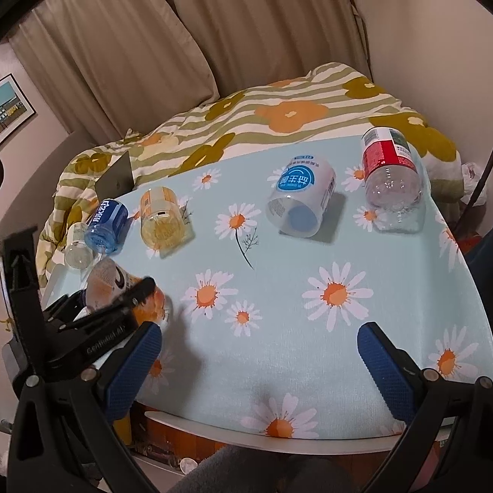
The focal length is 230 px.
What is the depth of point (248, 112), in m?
0.837
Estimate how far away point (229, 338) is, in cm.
21.5
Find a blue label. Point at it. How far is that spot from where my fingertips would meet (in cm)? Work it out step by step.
Where the fingertips would meet: at (259, 322), depth ≈ 12.9 cm
Blue label: at (298, 177), depth ≈ 21.5 cm
Forward = object depth − fingertip depth = 21.5 − 12.9 = 8.6 cm
Right of the fingertips ≈ 3.8 cm
Down from the fingertips ≈ -11.5 cm
Straight-line distance = √(forward² + right² + down²) = √(8.6² + 3.8² + (-11.5)²) = 14.9 cm
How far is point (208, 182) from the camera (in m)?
0.369
